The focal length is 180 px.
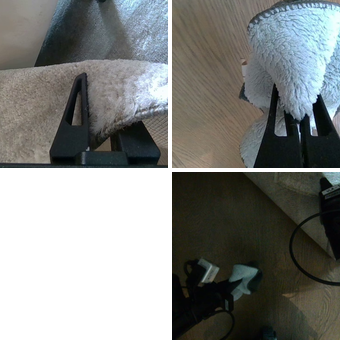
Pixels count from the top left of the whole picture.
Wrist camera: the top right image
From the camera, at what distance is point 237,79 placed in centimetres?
29.5

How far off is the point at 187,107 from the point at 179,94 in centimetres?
2.3

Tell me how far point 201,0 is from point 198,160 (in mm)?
238

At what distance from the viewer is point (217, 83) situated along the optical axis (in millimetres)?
285

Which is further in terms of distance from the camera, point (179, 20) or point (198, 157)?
point (198, 157)

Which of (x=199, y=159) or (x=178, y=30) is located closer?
(x=178, y=30)

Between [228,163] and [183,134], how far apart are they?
101mm

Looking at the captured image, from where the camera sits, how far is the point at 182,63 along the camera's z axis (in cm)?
25.7

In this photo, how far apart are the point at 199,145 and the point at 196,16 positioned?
0.192 meters

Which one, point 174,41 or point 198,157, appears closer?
point 174,41

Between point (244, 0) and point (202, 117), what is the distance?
183 millimetres

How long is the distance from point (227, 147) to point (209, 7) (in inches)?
8.82

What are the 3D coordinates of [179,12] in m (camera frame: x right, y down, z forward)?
(-0.092, -0.088, 0.239)

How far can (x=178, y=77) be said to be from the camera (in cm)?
26.0

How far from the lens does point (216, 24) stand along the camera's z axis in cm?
26.1

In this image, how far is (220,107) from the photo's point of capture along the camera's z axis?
0.298m

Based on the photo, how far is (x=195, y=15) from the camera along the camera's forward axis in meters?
0.247

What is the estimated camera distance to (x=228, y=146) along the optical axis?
1.064 ft

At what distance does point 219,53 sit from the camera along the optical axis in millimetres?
274

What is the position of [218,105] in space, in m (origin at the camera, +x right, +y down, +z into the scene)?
(-0.058, 0.034, 0.295)

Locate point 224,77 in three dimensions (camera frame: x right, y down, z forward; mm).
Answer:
(-46, -9, 286)
